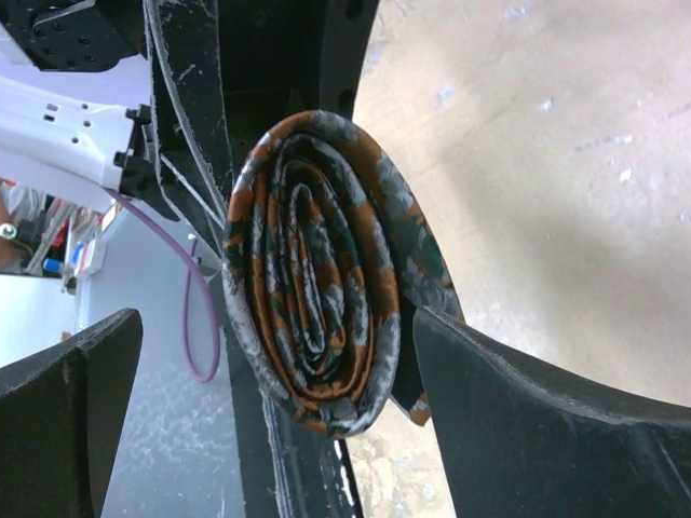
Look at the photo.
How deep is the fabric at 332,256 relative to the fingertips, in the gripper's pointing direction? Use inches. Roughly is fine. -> Estimated 1 inch.
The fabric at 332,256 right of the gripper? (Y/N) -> Y
